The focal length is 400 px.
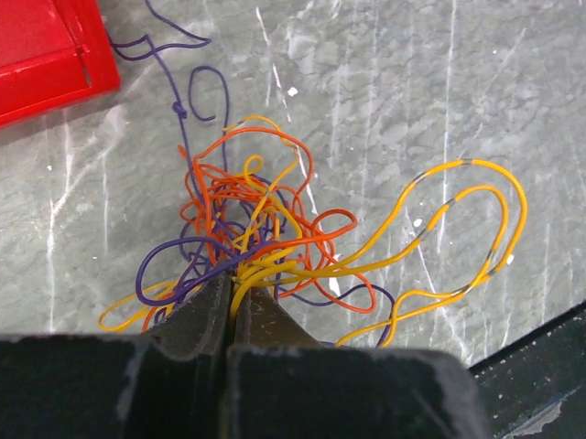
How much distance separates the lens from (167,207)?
242mm

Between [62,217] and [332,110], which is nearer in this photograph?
[62,217]

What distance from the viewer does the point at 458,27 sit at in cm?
34.4

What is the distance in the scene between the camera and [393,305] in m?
0.31

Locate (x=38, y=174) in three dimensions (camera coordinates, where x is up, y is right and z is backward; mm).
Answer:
(26, -145, -212)

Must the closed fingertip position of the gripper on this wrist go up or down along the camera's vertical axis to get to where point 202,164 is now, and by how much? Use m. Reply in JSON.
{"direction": "up", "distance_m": 0.054}

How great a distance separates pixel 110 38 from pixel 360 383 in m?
0.26

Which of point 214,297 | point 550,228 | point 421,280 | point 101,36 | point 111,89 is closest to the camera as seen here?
point 214,297

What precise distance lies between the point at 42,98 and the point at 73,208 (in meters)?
0.07

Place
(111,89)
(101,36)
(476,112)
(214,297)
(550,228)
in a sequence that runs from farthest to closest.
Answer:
(550,228), (476,112), (111,89), (101,36), (214,297)

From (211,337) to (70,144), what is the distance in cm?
19.4

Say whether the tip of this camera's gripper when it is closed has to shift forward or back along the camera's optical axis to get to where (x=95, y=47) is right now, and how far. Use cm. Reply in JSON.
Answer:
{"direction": "forward", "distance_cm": 3.4}

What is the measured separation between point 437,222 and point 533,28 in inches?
8.35

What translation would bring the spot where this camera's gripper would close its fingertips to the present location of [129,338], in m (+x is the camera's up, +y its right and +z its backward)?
(0.008, 0.005, 0.114)

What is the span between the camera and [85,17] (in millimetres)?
172

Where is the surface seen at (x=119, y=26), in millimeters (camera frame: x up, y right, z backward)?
(118, -106, -231)

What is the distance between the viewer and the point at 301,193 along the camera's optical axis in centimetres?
28.2

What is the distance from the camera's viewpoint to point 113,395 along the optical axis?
0.099ft

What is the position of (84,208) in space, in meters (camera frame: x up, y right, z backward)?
(0.006, -0.123, -0.222)

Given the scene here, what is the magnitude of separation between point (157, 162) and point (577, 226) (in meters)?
0.40

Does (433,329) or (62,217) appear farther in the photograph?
(433,329)

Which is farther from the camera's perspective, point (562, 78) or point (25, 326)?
point (562, 78)

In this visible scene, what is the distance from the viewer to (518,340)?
1.245 feet

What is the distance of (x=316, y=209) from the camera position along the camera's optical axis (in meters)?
0.29

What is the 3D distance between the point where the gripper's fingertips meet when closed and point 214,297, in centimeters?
4.6

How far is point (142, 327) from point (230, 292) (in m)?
0.15

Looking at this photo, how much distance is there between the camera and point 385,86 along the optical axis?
313 mm
